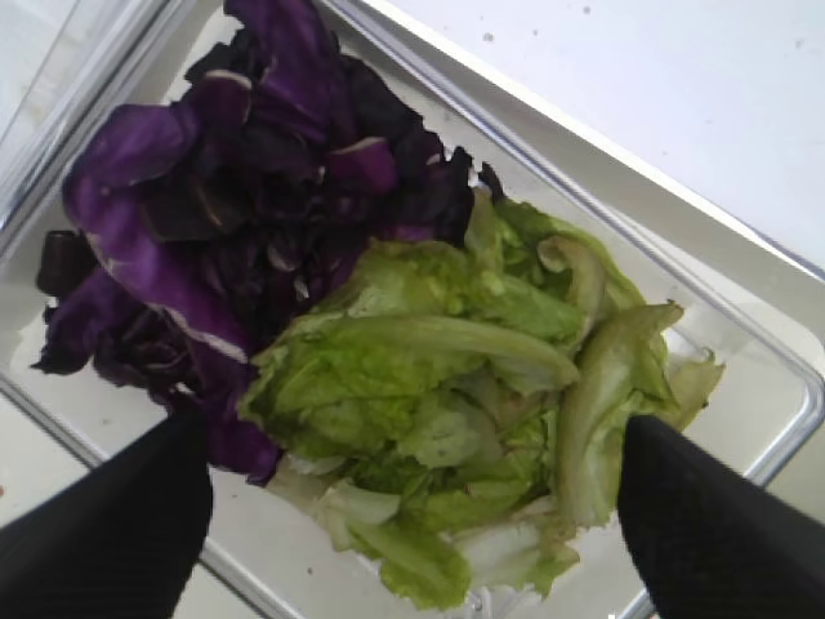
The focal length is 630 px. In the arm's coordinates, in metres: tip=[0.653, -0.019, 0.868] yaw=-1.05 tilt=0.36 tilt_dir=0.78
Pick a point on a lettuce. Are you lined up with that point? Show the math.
Lettuce: at (464, 400)
Where the gripper would land: (433, 400)
Gap right in the picture ≈ 0.009 m
Gap up in the picture ≈ -0.001 m
Picture right, in the arm's axes = (cos(yaw), sin(yaw)) = (cos(-1.05), sin(-1.05)) = (0.498, -0.867)
Picture up, in the arm's axes = (-sin(yaw), cos(yaw)) = (0.867, 0.498)
Move = gap right · picture right + gap up · picture up = 0.009 · (0.498, -0.867) + (-0.001) · (0.867, 0.498) = (0.004, -0.008) m
Target = tip + move = (0.653, -0.019) + (0.004, -0.008) = (0.657, -0.027) m
Distance to move = √(0.004² + (-0.008)²) = 0.009 m
Lined up (within 0.02 m)? 0.009 < 0.02, so yes
